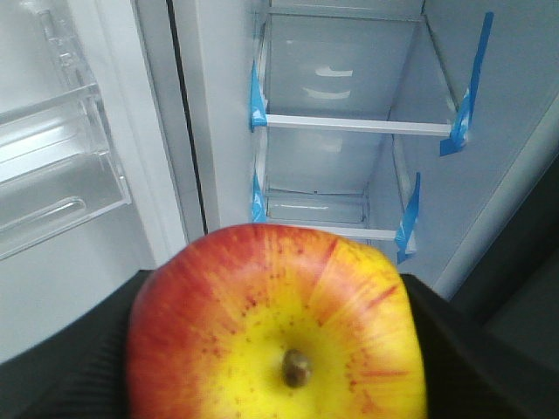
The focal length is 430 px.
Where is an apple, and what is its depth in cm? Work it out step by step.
Location: (282, 322)
Endpoints: (130, 321), (412, 321)
Apparent span = 412 - 130 = 282 px
True span ≈ 5.7 cm
Depth = focal length × true span / apparent span = 430 × 5.7 / 282 = 8.7 cm
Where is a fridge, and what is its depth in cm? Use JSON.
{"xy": [162, 121], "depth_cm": 35.3}
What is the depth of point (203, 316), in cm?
7.9
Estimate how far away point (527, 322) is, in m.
0.55
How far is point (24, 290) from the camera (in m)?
0.36
